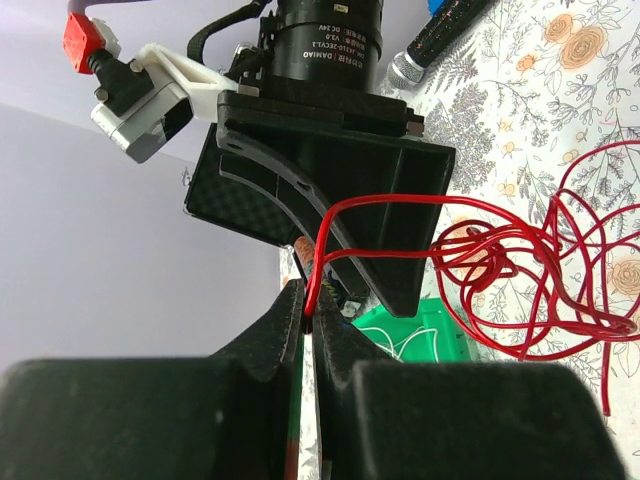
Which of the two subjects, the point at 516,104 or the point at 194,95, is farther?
the point at 516,104

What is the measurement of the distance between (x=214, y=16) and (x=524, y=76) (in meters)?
0.451

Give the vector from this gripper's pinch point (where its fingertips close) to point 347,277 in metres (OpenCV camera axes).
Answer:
(0.024, 0.003, 0.097)

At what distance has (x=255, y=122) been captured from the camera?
150 mm

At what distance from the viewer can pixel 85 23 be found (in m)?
0.165

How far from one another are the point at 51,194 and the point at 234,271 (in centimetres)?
36.0

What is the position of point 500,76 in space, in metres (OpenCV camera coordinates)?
(0.213, -0.189, 0.439)

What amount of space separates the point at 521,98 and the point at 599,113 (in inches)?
3.44

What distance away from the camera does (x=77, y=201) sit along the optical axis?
71.3 cm

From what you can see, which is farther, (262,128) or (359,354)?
(262,128)

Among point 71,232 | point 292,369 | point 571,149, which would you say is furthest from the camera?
point 71,232

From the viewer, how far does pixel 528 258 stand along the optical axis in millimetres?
365

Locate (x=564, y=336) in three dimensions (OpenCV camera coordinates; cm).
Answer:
(21.1, 7.8, 32.4)

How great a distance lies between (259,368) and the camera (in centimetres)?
6.9

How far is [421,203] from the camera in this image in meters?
0.176

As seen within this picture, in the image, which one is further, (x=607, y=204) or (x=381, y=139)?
(x=607, y=204)

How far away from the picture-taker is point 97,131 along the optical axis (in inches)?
31.58

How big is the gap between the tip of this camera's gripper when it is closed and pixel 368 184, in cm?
5.4

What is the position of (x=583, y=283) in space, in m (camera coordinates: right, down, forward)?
(0.223, 0.033, 0.318)

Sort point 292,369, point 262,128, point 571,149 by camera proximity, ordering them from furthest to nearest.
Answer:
point 571,149
point 262,128
point 292,369

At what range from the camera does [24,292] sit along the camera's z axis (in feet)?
1.971

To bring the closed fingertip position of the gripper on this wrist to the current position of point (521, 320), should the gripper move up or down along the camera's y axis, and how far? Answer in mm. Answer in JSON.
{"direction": "down", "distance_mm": 53}

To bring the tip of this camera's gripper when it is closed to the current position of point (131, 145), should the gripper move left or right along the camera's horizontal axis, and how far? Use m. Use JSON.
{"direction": "left", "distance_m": 0.083}

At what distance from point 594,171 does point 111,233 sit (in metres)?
0.724

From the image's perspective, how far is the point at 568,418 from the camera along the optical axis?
31 millimetres

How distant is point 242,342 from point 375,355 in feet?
0.096

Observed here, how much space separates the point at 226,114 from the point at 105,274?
0.632 metres
